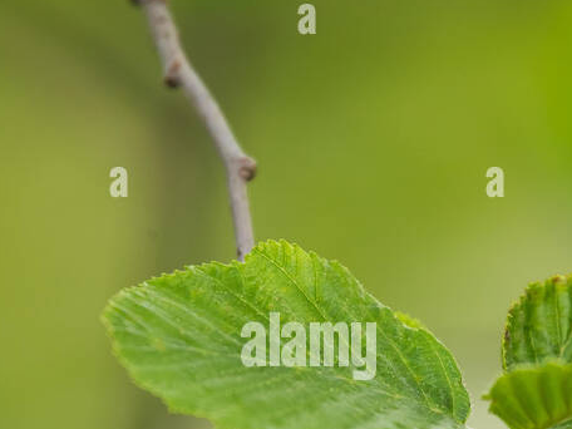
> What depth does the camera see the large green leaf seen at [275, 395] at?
The depth is 22.7 centimeters.
